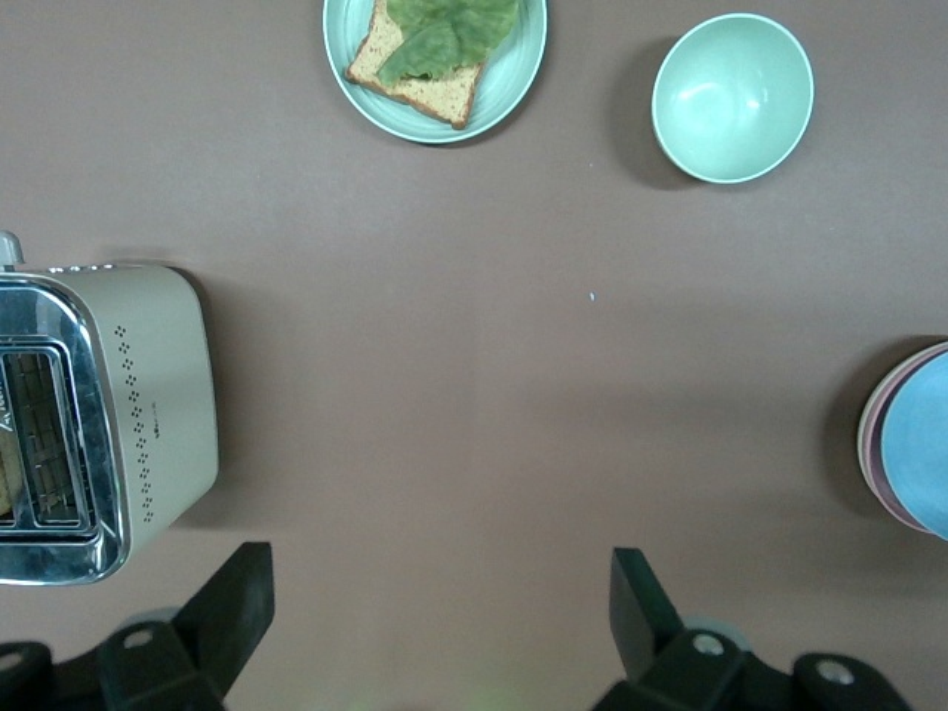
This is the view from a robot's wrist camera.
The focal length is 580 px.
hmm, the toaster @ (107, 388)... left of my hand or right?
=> Pretty sure it's left.
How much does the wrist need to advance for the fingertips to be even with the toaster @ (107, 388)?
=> 10.7 in more.
